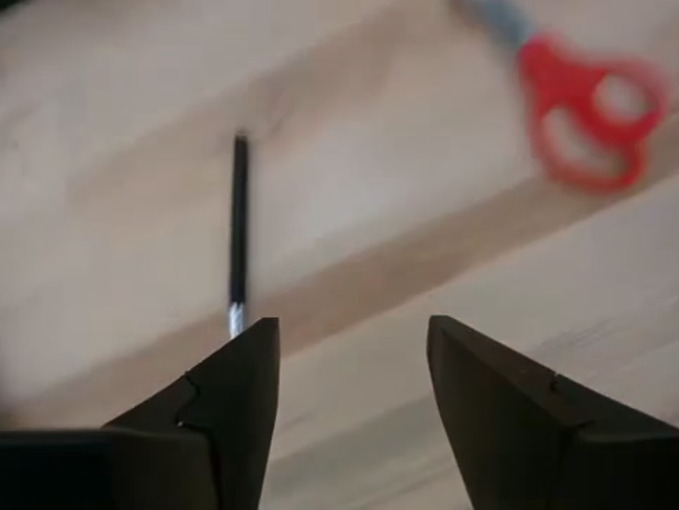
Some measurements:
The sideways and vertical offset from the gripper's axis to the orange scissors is 0.10 metres right and 0.06 metres up.
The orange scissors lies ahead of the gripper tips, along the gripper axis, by 0.12 metres.
